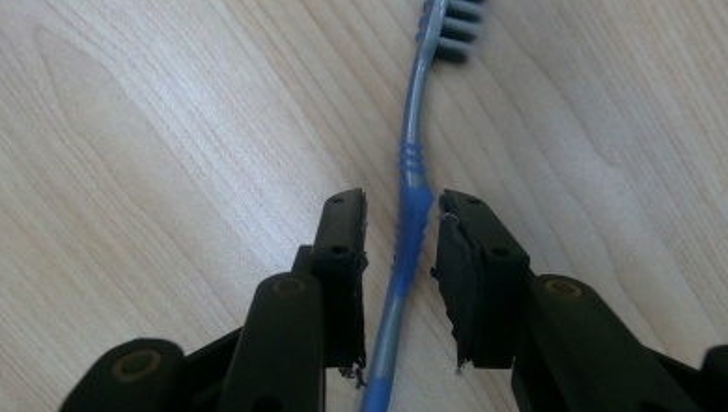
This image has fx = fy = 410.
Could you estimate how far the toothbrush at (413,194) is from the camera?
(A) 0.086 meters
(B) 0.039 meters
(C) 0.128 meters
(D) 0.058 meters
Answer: (C)
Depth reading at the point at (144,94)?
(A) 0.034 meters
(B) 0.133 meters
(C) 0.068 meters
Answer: (B)
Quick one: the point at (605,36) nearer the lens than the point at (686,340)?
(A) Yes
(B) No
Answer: (A)
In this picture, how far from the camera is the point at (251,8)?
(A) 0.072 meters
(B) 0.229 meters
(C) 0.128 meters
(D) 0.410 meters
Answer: (C)
